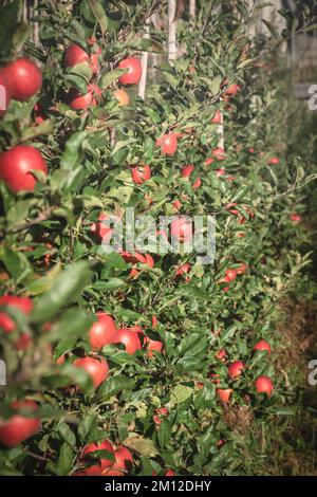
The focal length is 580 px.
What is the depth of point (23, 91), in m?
1.037
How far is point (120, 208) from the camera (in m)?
1.278
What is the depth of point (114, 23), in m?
1.266
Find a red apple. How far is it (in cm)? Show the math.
Pixel: (103, 331)
Opposite edges: (96, 349), (108, 314)
Size in pixels = sqrt((108 - 96)**2 + (349 - 314)**2) = 37 px
True size ~ 7.3 cm
Depth = focal length * true size / size in pixels = 580 * 7.3 / 37 = 114.4 cm
